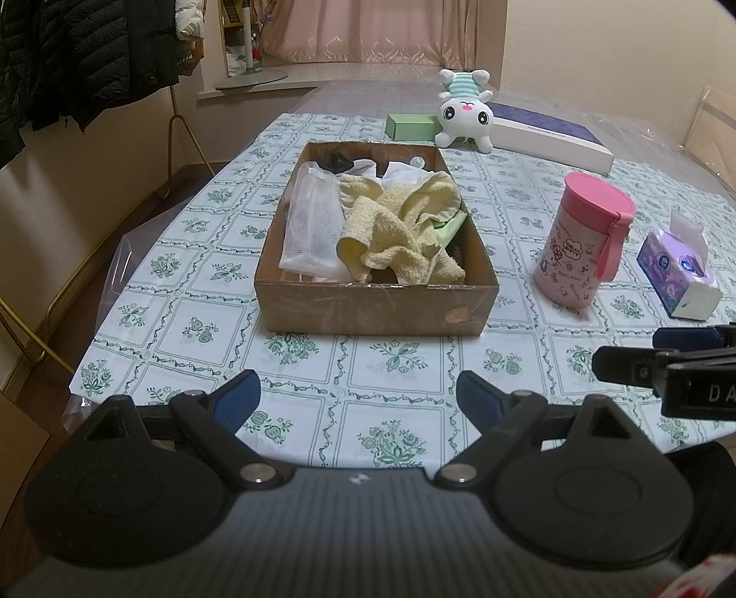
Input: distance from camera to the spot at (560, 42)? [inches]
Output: 41.2 inches
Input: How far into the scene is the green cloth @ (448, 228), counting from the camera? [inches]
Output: 14.7 inches
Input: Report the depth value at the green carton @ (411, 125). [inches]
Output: 27.3 inches
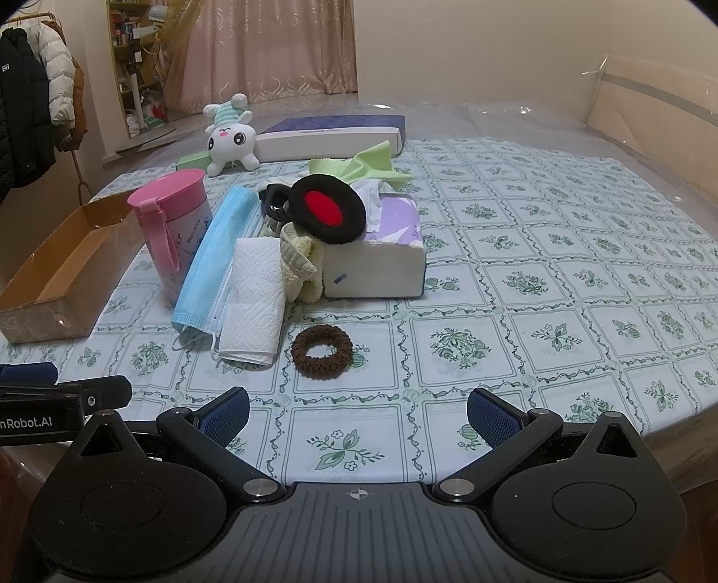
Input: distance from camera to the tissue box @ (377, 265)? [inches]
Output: 12.2 inches
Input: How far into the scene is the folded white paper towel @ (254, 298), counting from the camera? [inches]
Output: 11.3 inches
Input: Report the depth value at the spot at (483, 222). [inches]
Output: 17.8 inches
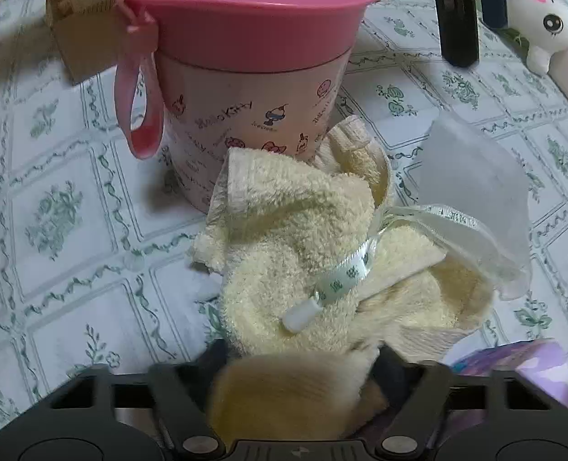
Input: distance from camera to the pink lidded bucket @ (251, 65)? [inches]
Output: 3.9 inches
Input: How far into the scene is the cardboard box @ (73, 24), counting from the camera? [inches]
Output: 7.0 inches
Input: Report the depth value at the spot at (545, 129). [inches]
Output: 10.7 inches
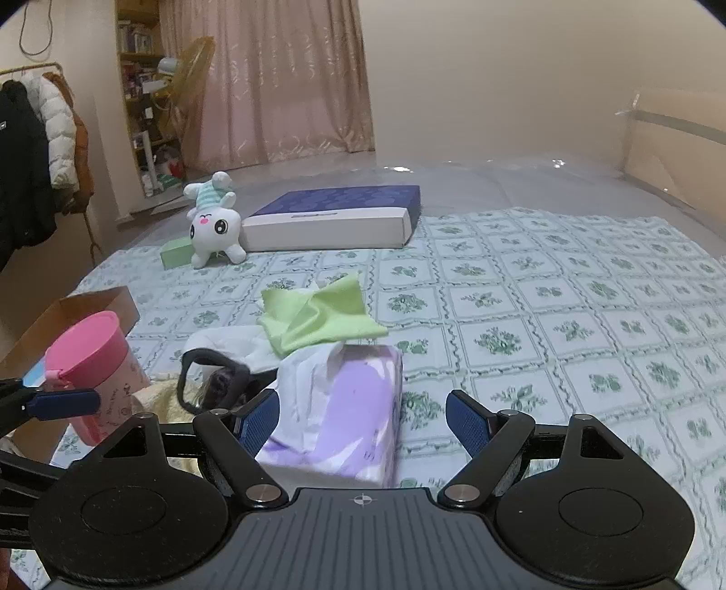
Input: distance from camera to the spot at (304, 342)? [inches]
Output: 10.0 inches
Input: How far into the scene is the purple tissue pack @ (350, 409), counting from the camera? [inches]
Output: 8.7 inches
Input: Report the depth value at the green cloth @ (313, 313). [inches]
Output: 10.9 inches
